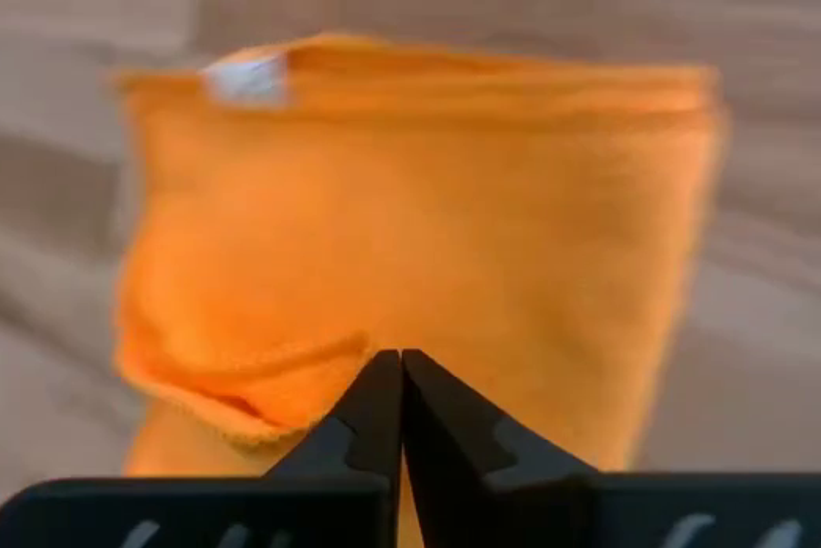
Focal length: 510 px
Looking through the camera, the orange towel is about 14.2 cm away.
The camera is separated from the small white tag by 16.3 cm.
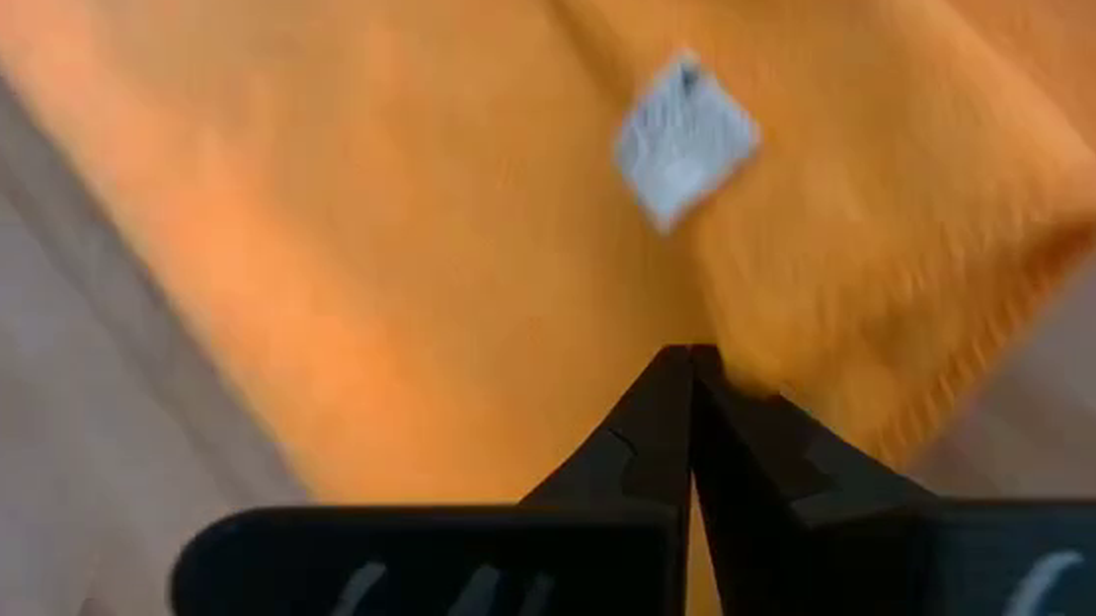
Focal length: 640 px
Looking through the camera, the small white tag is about 11.0 cm away.
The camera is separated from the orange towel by 15.5 cm.
